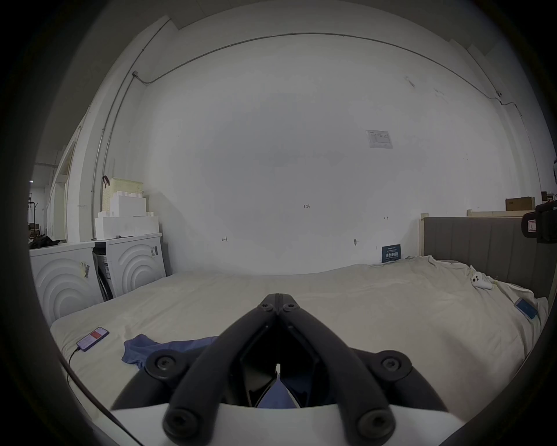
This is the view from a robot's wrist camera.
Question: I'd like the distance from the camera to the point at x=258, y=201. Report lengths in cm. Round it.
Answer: approximately 118cm

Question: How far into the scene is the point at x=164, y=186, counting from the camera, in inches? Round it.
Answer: approximately 51in

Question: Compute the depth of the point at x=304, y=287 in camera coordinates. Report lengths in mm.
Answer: approximately 837mm

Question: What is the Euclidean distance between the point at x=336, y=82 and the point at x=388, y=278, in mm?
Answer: approximately 1604mm

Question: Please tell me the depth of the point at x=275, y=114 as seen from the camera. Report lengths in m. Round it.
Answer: approximately 1.14m

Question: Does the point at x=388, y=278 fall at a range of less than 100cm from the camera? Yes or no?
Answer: yes

